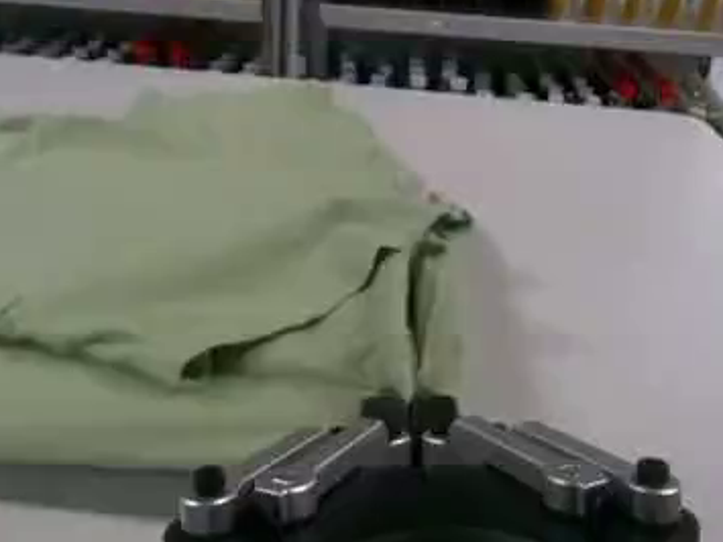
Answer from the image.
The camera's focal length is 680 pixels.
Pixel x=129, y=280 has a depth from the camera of 0.311 m.
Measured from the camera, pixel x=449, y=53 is 1.502 m away.
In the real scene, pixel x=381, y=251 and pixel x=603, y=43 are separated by 1.135 m, point to point.
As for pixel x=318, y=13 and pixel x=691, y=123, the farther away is pixel x=318, y=13.
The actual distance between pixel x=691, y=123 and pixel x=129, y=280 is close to 0.525 m.
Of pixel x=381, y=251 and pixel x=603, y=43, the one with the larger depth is pixel x=603, y=43.
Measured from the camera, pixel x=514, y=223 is 0.420 m away.
